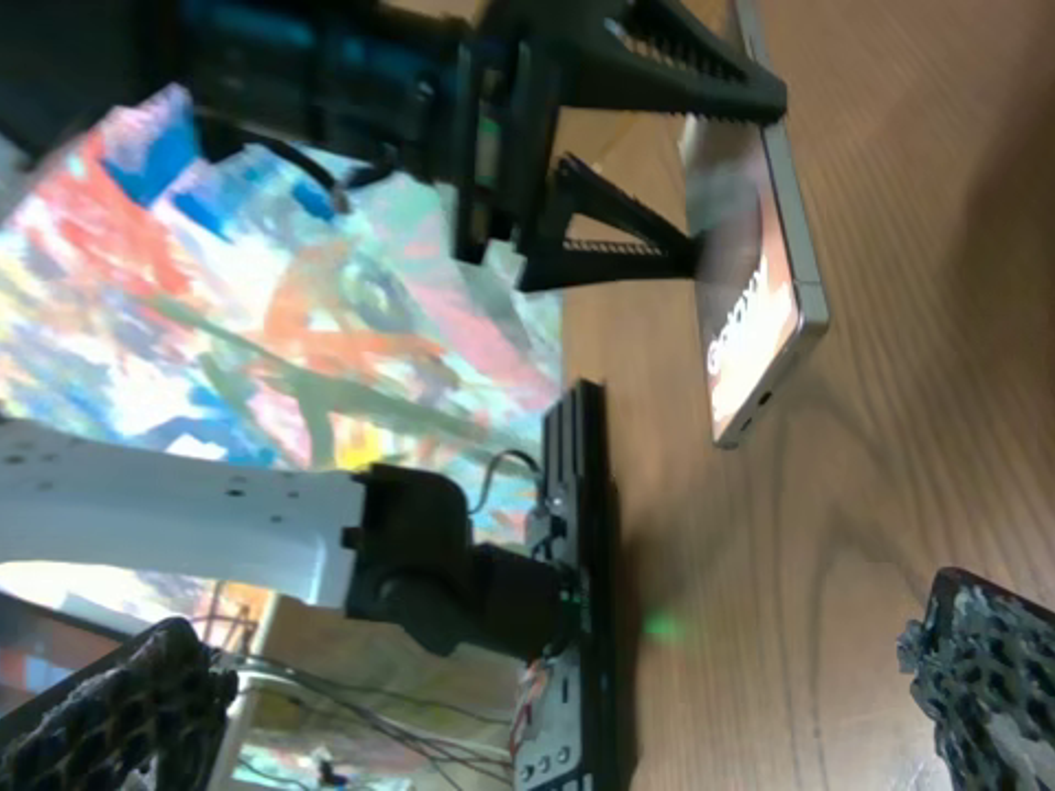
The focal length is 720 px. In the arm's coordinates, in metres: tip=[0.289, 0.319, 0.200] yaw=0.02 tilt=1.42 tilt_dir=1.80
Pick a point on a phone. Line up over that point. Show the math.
Phone: pixel (761, 304)
Where the gripper would land: right of the image
Error right in the image: about 0.016 m (measured in the arm's xy plane; from this camera angle, the point appears left of the landing spot)
Error up in the image: about 0.124 m
Image right, in the arm's axes = (cos(yaw), sin(yaw)) = (cos(0.02), sin(0.02)) = (1.000, 0.020)
Image up, in the arm's axes = (-sin(yaw), cos(yaw)) = (-0.020, 1.000)
Move = error right * image right + error up * image up = 0.016 * (1.000, 0.020) + 0.124 * (-0.020, 1.000) = (0.014, 0.124) m
Goal = tip + move = (0.289, 0.319) + (0.014, 0.124) = (0.303, 0.443) m
Distance to move = sqrt(0.014^2 + 0.124^2) = 0.125 m
Lined up to begin with (within 0.02 m)? 0.125 >= 0.02, so no
